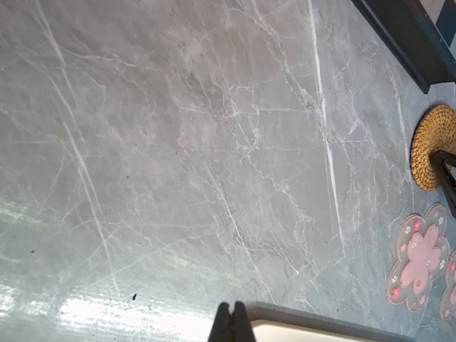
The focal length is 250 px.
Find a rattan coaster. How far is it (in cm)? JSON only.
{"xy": [437, 130], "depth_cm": 33.1}
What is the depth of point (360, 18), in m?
0.250
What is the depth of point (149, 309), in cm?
19.6
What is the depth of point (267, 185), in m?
0.228
